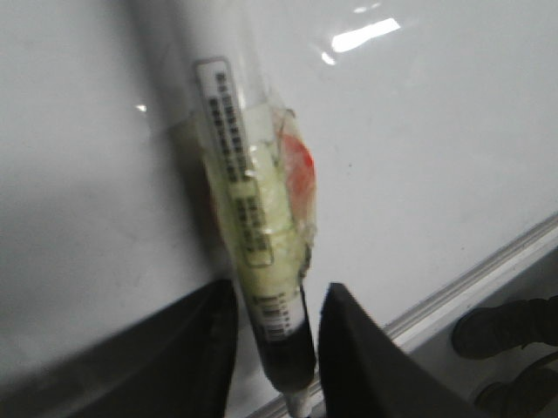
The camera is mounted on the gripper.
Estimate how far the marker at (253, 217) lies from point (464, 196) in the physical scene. ~0.107 m
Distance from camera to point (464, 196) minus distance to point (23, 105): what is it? ~0.083 m
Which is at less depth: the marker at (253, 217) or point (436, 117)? the marker at (253, 217)
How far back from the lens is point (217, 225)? ~0.087 m
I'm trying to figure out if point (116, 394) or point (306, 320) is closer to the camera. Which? point (116, 394)
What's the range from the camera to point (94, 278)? ~0.095 m
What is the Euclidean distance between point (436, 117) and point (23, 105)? ~0.111 m
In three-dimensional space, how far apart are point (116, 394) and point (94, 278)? ~0.036 m
